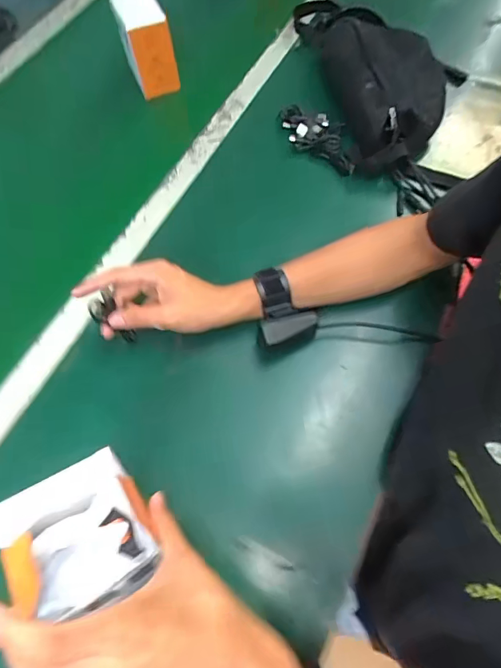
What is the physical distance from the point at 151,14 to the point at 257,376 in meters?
0.656

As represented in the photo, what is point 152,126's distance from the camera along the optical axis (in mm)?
1123

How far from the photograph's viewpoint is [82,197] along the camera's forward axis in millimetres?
1093

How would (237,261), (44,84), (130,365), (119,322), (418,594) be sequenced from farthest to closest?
1. (44,84)
2. (237,261)
3. (130,365)
4. (119,322)
5. (418,594)

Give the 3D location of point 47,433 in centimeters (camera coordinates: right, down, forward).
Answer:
(-23.8, 11.6, 49.9)

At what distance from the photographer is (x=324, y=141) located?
63.5cm

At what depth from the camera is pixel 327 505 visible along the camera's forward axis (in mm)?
597

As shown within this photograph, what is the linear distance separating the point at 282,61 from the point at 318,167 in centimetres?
26.1

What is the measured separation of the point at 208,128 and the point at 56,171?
0.497 metres

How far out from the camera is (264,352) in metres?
0.473

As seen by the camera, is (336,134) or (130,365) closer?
(130,365)

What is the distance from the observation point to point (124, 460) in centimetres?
55.0

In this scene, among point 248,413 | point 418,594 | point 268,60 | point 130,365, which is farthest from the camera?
point 268,60

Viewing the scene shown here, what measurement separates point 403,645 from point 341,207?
1.752 feet

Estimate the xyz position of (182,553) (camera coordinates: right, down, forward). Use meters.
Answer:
(-0.052, 0.166, 0.322)

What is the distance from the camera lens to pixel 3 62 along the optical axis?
0.809 meters

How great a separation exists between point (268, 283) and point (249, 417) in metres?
0.214

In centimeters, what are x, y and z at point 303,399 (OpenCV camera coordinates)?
(7.6, 9.4, 60.8)

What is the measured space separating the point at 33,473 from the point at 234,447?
0.253m

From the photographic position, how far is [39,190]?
3.202 ft

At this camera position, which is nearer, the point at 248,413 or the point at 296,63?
the point at 248,413

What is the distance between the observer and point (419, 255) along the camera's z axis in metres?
0.491

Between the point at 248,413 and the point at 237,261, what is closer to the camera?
the point at 248,413
